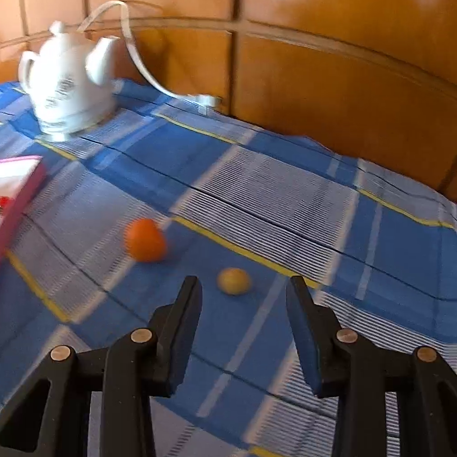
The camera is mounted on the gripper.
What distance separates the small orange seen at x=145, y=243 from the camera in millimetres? It's roughly 230mm from the lens.
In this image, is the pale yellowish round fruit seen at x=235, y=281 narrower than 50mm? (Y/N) Y.
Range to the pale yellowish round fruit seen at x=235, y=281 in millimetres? I'd say 228mm.
